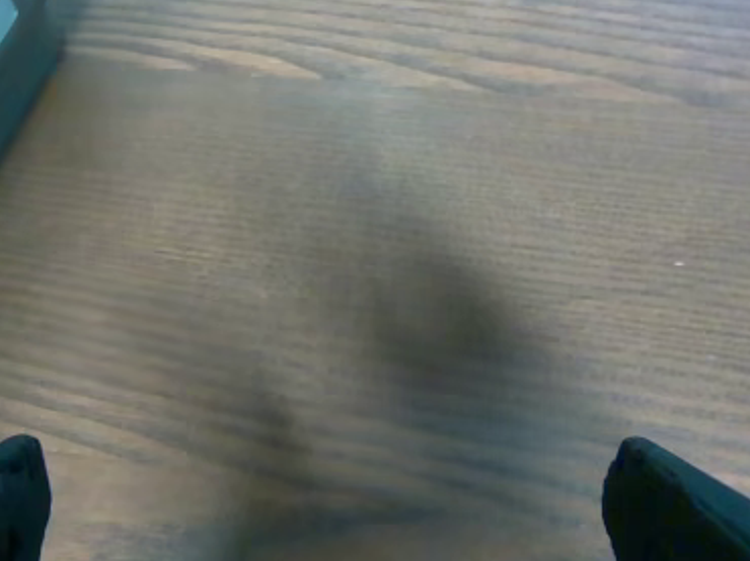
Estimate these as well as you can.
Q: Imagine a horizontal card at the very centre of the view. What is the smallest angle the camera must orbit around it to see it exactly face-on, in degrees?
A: around 29 deg
